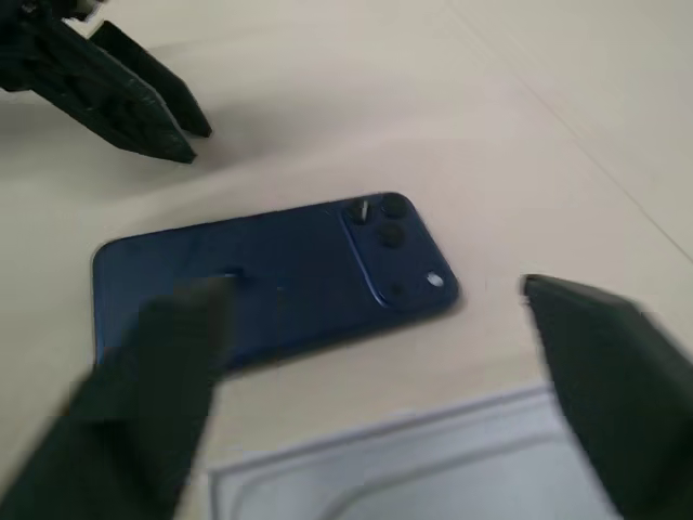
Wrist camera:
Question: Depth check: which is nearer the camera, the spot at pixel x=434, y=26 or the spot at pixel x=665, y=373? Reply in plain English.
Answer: Between the spot at pixel x=434, y=26 and the spot at pixel x=665, y=373, the one closer to the camera is the spot at pixel x=665, y=373.

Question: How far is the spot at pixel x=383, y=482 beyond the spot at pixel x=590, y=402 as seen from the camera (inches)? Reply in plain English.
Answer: Compared with the spot at pixel x=590, y=402, the spot at pixel x=383, y=482 is farther from the lens by 2.8 in.

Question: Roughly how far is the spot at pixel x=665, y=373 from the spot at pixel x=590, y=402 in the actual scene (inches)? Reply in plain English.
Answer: In the real scene, the spot at pixel x=665, y=373 and the spot at pixel x=590, y=402 are separated by 0.7 in, point to point.

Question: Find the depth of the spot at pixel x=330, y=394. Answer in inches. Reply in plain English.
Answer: Along the camera's viewing axis, the spot at pixel x=330, y=394 is 6.6 in out.

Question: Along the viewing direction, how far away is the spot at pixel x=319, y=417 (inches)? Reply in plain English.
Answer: The range from the camera to the spot at pixel x=319, y=417 is 6.4 in.

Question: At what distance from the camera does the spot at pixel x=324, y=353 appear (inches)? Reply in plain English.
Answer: The camera is separated from the spot at pixel x=324, y=353 by 7.0 in.

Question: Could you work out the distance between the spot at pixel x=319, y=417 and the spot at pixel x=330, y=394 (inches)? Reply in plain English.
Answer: Between the spot at pixel x=319, y=417 and the spot at pixel x=330, y=394, the distance is 0.4 in.

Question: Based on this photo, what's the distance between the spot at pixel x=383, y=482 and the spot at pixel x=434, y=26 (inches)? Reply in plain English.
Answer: Measured point to point, the spot at pixel x=383, y=482 and the spot at pixel x=434, y=26 are 14.2 in apart.

